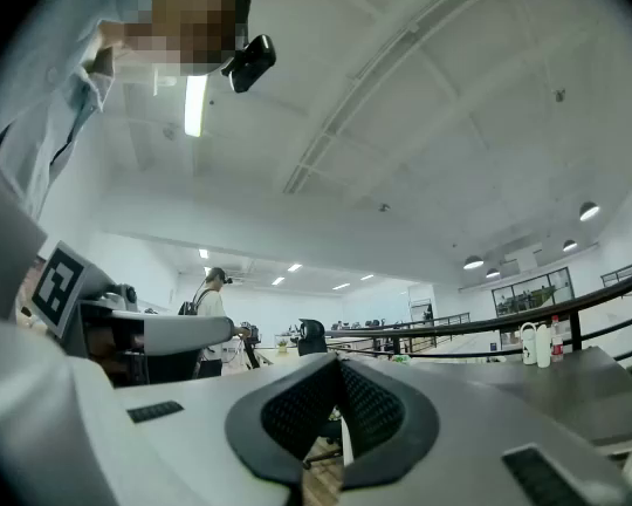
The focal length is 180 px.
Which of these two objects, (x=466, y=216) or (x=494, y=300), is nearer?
(x=466, y=216)

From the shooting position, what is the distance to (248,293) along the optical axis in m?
6.08

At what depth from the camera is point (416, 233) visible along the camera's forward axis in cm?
467.0

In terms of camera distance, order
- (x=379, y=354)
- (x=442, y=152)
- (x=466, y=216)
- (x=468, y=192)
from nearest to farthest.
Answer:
(x=379, y=354) → (x=442, y=152) → (x=468, y=192) → (x=466, y=216)

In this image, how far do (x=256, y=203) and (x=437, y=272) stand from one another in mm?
5417

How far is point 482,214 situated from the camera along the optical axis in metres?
3.45

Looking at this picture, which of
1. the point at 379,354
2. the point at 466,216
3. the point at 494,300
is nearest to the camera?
the point at 379,354

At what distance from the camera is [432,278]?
182.76 inches

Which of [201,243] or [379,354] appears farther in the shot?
[201,243]

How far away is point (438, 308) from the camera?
15.285 feet

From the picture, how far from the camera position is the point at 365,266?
141.00 inches

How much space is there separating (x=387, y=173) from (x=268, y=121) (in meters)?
2.14

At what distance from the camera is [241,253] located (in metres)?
2.66

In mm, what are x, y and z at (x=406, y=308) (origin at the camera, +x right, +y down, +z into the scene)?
(2807, 1728, 4897)

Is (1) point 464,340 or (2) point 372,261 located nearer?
(2) point 372,261

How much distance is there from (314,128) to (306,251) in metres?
1.88

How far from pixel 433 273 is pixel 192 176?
249.59 inches

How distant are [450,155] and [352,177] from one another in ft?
5.90

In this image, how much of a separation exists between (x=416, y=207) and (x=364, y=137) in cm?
220.6

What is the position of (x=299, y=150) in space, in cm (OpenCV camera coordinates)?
(-26.5, -146.7, 237.9)

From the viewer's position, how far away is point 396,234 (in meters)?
4.29

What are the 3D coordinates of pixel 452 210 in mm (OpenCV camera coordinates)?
(3301, -1108, 3557)

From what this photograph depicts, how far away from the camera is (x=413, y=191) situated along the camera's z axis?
3.26 meters
